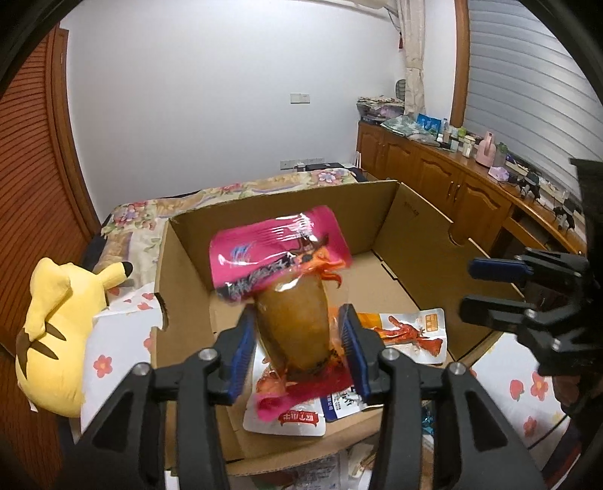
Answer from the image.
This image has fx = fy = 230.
Operator: Checking: how far is point x=431, y=135 from my camera right now (meters)?
Robot: approximately 1.42m
Operator: What's the range from the camera to point x=288, y=103 (meters)?
Robot: approximately 1.66m
Operator: What's the depth to point x=303, y=276 (meters)?
Robot: approximately 0.11m
Operator: Depth reading at point x=429, y=88 (meters)?
Robot: approximately 1.41m
Operator: What's the camera depth reading for point x=242, y=92 (meters)?
Robot: approximately 1.48m
Operator: What's the distance to point x=164, y=110 from the camera position (meters)?
Robot: approximately 1.32m
Operator: what depth is point x=305, y=54 at
Report lengths in meters.
Robot: approximately 1.39m
Operator: How far is it from point x=429, y=88 over to point x=242, y=92 (meters)?
Robot: approximately 1.60m
